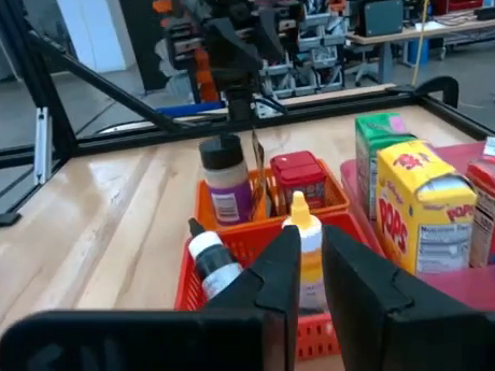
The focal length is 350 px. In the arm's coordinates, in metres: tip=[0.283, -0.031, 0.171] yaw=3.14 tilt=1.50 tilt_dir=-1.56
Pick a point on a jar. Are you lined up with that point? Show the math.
Jar: at (226, 177)
Spot straight below the gripper: below the image
Gap right in the image: about -0.070 m
Gap up in the image: about 0.233 m
Image right, in the arm's axes = (cos(yaw), sin(yaw)) = (cos(3.14), sin(3.14)) = (-1.000, 0.002)
Image up, in the arm's axes = (-sin(yaw), cos(yaw)) = (-0.002, -1.000)
Move = gap right * image right + gap up * image up = -0.070 * (-1.000, 0.002) + 0.233 * (-0.002, -1.000) = (0.070, -0.233) m
Goal = tip + move = (0.283, -0.031) + (0.070, -0.233) = (0.353, -0.264) m
Length of the move = sqrt(0.070^2 + (-0.233)^2) = 0.243 m
Lined up (within 0.02 m)? 0.243 >= 0.02, so no
